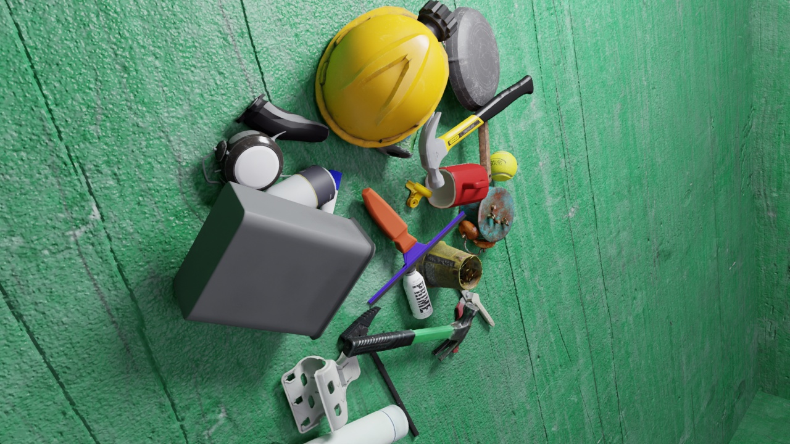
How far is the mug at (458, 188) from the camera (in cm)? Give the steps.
Edges: (427, 188), (488, 177)
Real size ≈ 12.2 cm
Apparent size = √((488 - 427)² + (188 - 177)²) = 62 px
Focal length ≈ 570 px
Distance = focal length · real size / apparent size = 570 · 12.2 / 62 = 112.2 cm
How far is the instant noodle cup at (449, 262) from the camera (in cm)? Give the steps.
Edges: (416, 265), (482, 265)
Real size ≈ 12.9 cm
Apparent size = 482 - 416 = 66 px
Distance = focal length · real size / apparent size = 570 · 12.9 / 66 = 111.4 cm
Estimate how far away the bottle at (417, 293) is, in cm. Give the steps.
Edges: (410, 270), (425, 318)
Real size ≈ 9.9 cm
Apparent size = √((425 - 410)² + (318 - 270)²) = 50 px
Distance = focal length · real size / apparent size = 570 · 9.9 / 50 = 112.9 cm
